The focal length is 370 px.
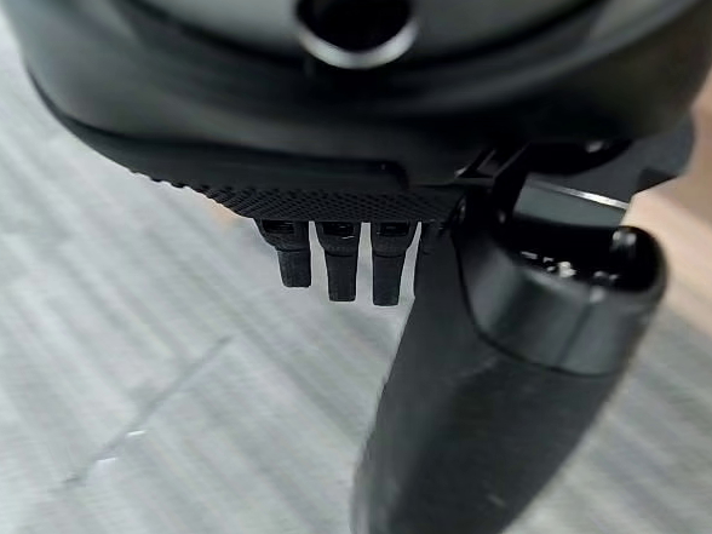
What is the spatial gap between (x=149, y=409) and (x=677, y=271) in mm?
795

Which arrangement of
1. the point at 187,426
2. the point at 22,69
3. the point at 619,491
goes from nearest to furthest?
the point at 619,491
the point at 187,426
the point at 22,69

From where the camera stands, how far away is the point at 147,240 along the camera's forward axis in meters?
0.675

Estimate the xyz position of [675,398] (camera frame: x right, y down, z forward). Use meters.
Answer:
(0.450, 0.186, 0.490)

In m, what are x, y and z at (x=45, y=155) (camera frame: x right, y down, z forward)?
(-0.622, -0.222, 0.772)

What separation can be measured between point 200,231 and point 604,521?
0.749 meters

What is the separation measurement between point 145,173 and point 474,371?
0.211ft

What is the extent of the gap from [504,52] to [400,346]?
54 millimetres

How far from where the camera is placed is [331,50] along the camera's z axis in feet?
0.145

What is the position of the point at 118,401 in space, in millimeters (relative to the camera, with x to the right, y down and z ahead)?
(-366, 207, 576)

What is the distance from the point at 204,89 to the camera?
0.048 metres

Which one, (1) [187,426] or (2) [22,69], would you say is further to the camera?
(2) [22,69]

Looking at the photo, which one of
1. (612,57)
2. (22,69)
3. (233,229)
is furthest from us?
(22,69)

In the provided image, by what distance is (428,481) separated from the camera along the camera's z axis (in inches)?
2.71

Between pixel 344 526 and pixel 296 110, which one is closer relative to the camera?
pixel 296 110

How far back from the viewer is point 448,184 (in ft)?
0.214

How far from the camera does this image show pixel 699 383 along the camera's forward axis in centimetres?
49.3

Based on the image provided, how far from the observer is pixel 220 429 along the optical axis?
54.3cm

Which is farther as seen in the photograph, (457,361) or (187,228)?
(187,228)

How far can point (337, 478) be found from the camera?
501 mm

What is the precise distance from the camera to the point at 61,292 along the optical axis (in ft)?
2.152

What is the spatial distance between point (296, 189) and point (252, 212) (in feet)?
0.087

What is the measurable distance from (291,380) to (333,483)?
15.4 centimetres
